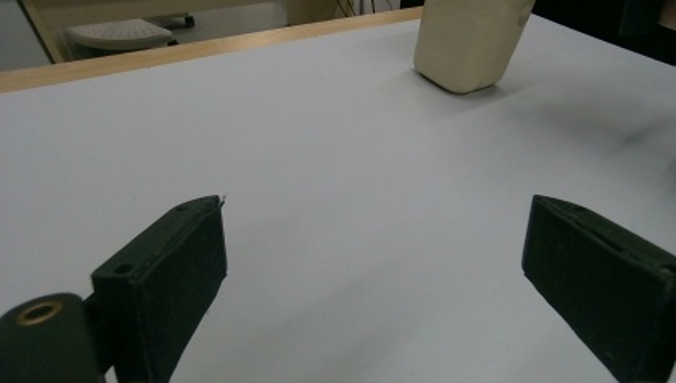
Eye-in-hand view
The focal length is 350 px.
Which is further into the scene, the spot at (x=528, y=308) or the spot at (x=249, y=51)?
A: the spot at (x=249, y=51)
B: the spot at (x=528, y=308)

A

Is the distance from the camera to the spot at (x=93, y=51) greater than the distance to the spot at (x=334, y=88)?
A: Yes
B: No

A

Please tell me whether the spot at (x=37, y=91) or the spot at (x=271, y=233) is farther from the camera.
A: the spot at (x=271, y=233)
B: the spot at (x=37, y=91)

B

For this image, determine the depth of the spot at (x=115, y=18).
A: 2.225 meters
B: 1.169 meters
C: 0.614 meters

B

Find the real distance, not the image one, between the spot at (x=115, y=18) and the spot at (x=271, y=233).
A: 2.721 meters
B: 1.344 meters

B

